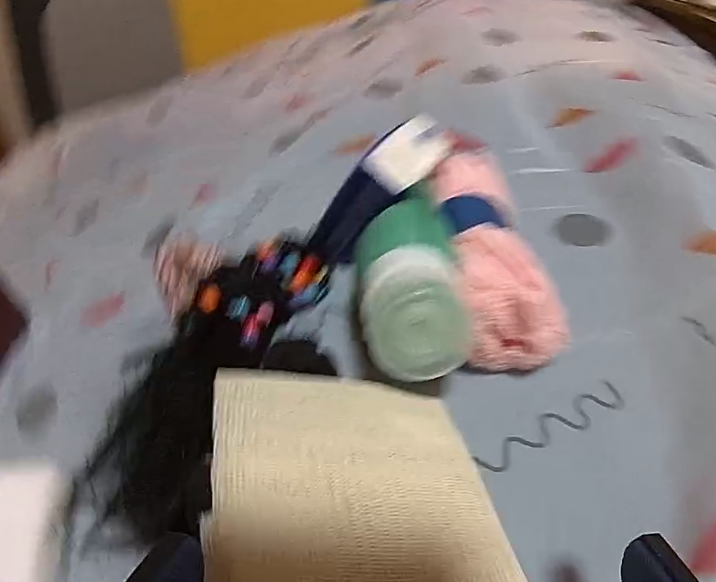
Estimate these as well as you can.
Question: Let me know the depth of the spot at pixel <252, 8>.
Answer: 83.8 centimetres.

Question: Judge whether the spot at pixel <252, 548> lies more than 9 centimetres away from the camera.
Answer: Yes.

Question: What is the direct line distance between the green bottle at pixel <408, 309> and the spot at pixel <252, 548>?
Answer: 8.7 centimetres.

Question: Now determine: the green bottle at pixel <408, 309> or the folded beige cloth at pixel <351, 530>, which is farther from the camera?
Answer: The green bottle.

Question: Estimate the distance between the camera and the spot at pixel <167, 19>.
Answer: 86.2 centimetres.

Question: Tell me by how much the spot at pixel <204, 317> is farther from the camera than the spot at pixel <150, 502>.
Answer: 5.7 centimetres.

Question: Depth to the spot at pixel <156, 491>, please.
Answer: 15.0 centimetres.

